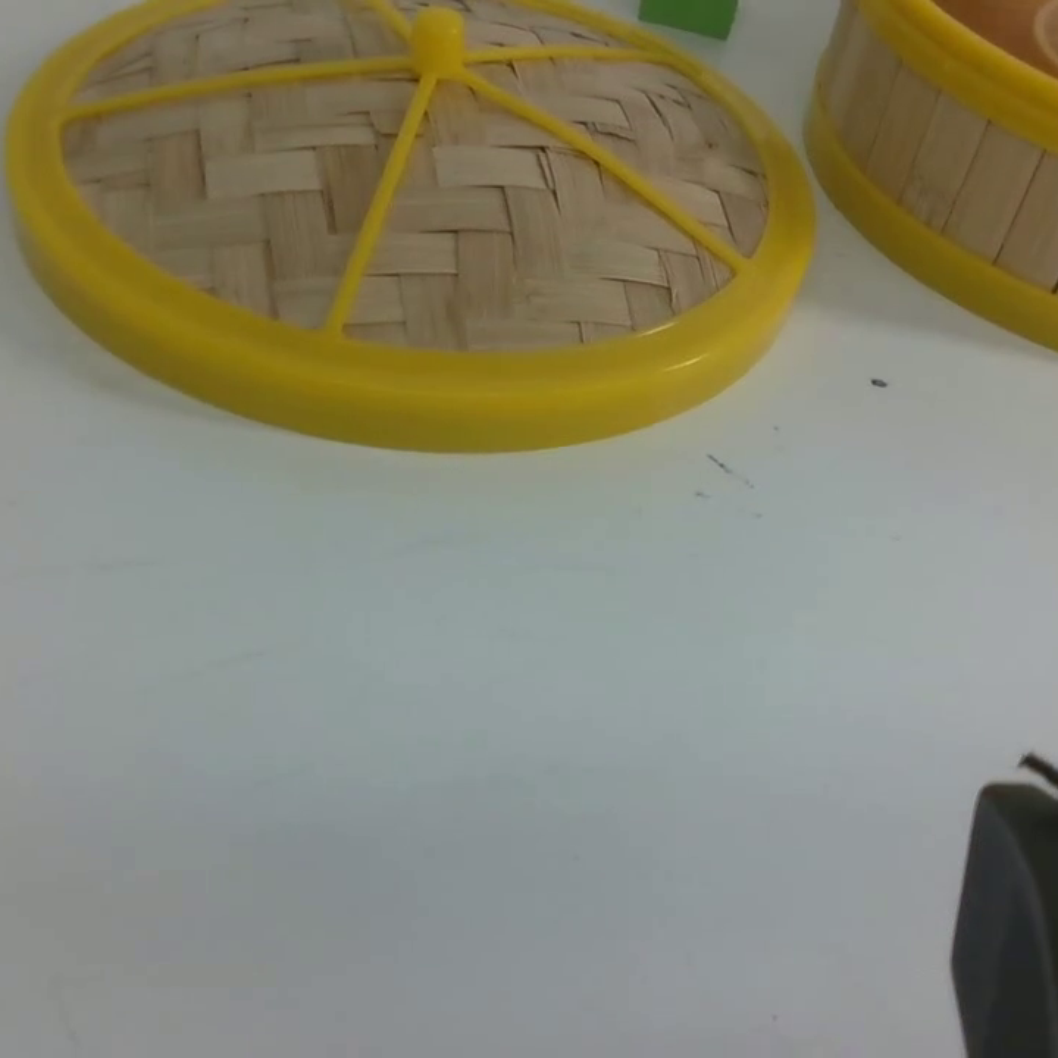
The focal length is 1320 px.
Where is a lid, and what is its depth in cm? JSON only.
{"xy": [447, 178], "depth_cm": 33.6}
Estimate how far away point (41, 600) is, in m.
0.26
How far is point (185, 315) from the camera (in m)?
0.30
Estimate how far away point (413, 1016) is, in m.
0.21
